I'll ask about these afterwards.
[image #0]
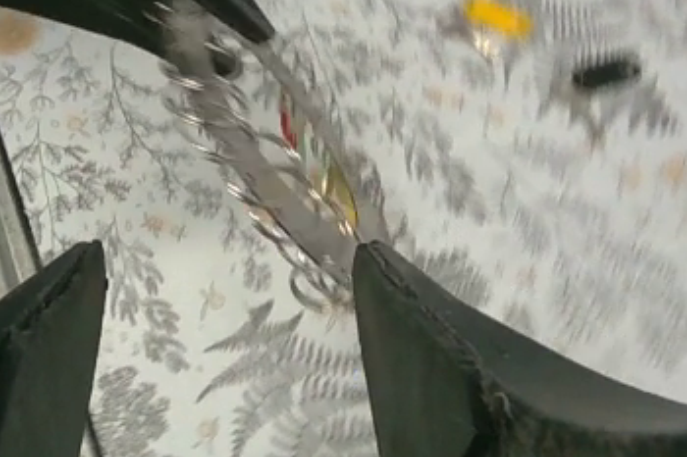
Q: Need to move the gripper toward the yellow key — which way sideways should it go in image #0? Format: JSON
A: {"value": "right"}
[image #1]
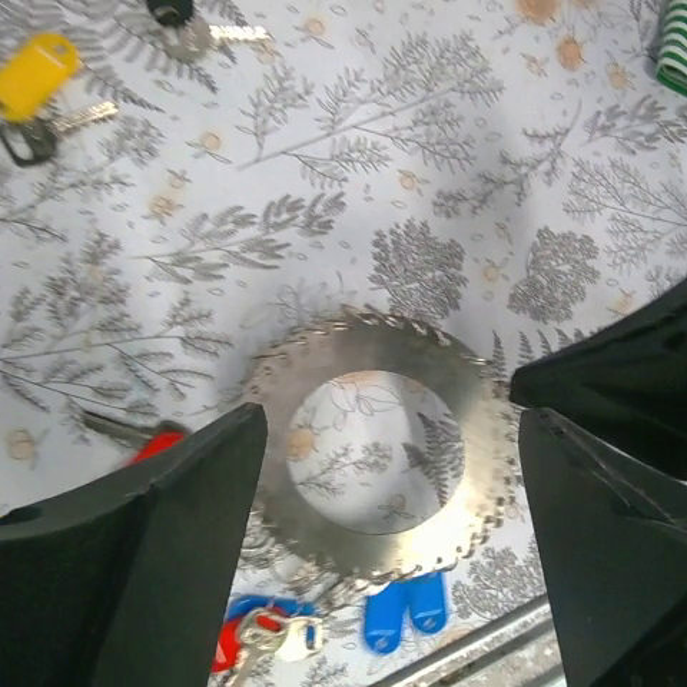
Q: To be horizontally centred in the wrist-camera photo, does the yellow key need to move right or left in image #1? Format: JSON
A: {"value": "right"}
